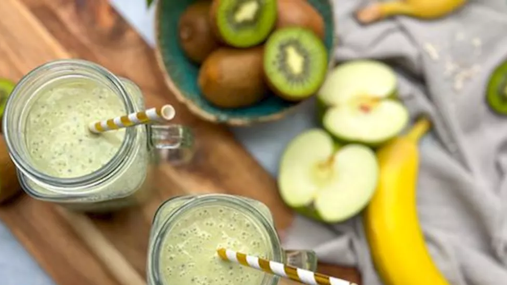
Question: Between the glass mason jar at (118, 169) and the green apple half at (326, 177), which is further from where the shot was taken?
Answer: Farther: the green apple half

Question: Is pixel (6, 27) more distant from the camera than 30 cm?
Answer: yep

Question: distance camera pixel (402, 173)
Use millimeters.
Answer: Approximately 758 mm.

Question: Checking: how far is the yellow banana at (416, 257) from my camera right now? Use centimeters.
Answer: Roughly 73.9 cm from the viewpoint.

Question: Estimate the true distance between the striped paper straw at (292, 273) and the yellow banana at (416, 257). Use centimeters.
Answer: I get 17.9 cm.

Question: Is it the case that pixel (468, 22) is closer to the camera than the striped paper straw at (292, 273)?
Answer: nope

